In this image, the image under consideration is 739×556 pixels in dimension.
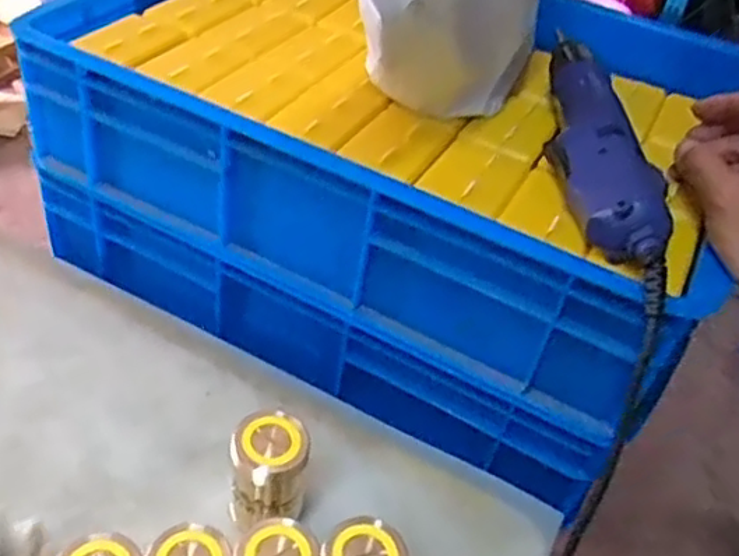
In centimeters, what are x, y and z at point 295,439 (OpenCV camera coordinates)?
(-4.0, 8.7, 42.3)

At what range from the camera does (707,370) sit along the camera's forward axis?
155.6cm

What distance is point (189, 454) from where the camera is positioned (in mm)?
484

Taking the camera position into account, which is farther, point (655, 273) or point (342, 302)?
point (342, 302)

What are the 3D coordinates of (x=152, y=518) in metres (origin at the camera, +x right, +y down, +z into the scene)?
(-0.123, 0.137, 0.439)

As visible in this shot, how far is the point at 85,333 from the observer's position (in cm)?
54.2

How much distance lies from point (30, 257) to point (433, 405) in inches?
12.74

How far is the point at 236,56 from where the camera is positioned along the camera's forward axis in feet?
1.822

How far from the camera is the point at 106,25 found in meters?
0.584

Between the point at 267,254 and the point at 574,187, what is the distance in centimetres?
20.6

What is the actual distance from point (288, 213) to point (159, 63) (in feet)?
0.473

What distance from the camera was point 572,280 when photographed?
0.426 metres

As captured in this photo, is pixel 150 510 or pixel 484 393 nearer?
pixel 150 510

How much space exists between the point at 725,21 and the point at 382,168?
1852 millimetres

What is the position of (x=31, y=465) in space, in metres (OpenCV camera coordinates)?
(-0.202, 0.113, 0.459)

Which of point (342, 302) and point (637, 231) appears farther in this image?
point (342, 302)

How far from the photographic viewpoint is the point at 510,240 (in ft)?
1.434

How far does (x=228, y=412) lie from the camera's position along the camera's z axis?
20.21 inches

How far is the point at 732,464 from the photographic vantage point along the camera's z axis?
1535mm

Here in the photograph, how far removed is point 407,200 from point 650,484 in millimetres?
1175

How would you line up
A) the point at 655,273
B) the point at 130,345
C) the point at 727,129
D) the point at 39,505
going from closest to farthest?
the point at 655,273
the point at 39,505
the point at 727,129
the point at 130,345

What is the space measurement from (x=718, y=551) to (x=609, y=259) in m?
1.168

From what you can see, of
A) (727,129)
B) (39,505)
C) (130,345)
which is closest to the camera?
(39,505)
